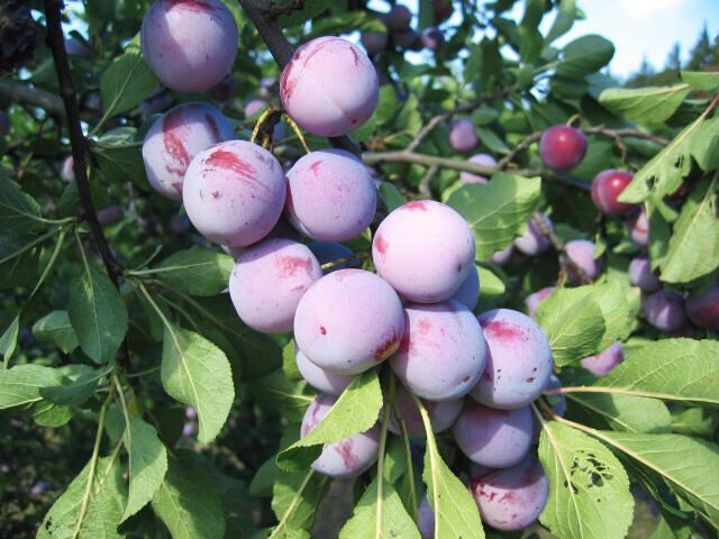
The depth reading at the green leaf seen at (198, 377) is 323 mm.
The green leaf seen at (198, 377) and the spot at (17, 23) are 150 mm apart.
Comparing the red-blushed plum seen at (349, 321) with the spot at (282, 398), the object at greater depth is the spot at (282, 398).
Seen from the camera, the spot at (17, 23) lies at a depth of 282 mm.
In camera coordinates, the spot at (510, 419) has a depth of 333 mm.
